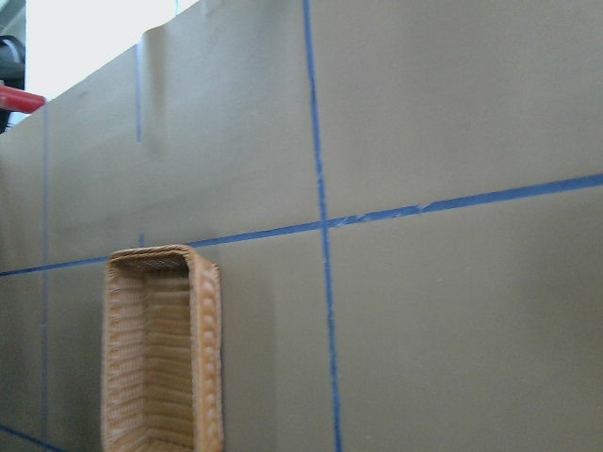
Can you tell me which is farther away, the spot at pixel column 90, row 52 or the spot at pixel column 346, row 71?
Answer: the spot at pixel column 90, row 52
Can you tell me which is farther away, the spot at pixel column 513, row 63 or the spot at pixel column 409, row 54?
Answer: the spot at pixel column 409, row 54
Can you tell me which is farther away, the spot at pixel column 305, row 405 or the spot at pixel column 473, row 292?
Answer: the spot at pixel column 305, row 405
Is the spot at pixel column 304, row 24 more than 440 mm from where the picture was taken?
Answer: yes
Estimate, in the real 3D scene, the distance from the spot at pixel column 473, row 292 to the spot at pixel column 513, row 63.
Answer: 227 mm
